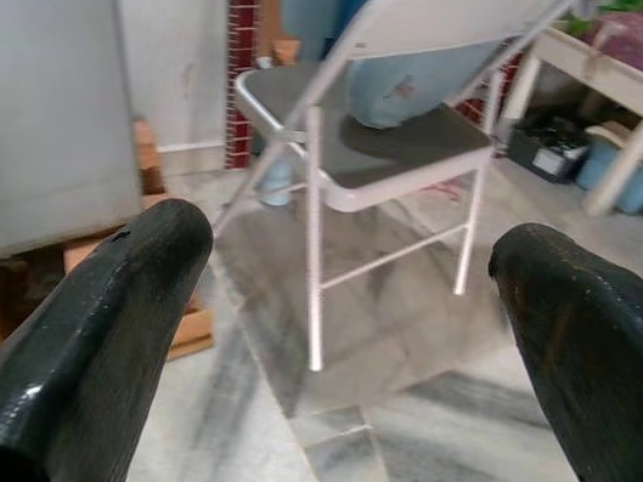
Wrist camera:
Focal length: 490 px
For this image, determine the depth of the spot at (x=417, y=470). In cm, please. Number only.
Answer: 86.7
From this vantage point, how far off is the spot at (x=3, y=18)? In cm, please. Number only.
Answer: 57.3
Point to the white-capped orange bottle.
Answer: no white-capped orange bottle in view
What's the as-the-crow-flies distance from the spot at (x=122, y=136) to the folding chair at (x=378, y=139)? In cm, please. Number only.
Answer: 42.4
